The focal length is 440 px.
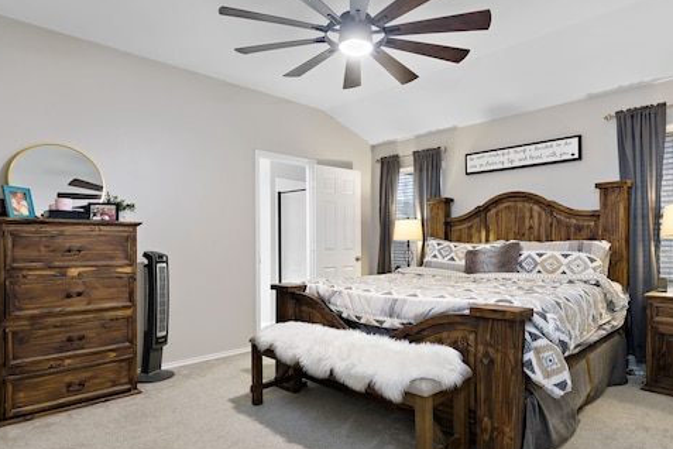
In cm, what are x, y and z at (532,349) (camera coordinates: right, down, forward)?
(96, 61, 206)

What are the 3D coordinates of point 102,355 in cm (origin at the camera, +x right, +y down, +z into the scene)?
(-168, 95, 324)

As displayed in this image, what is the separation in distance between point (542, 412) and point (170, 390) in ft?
8.89

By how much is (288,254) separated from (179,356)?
2547 millimetres

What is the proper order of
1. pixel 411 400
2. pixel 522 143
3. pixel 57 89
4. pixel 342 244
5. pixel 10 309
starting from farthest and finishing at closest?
pixel 342 244
pixel 522 143
pixel 57 89
pixel 10 309
pixel 411 400

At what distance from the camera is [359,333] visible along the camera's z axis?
2.69 metres

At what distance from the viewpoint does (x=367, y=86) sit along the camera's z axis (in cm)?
479

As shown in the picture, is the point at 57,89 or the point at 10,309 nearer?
the point at 10,309

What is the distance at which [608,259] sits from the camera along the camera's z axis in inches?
140

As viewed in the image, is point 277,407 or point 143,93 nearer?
point 277,407

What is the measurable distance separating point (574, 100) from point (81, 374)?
4.73 meters

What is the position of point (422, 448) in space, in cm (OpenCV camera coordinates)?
(40, 102, 193)

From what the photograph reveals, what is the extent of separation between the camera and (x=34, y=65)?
11.7 ft

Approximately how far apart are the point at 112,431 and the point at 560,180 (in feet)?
13.8

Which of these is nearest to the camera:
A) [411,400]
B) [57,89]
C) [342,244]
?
[411,400]

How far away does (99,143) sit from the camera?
12.6ft

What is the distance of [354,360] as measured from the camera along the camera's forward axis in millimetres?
2327

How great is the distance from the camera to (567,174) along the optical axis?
13.5ft

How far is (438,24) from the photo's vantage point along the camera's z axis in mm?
2460

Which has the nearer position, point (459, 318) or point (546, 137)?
point (459, 318)

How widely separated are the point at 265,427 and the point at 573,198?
11.1 ft

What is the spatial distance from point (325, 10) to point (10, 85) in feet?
8.33

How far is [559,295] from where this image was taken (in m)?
2.56
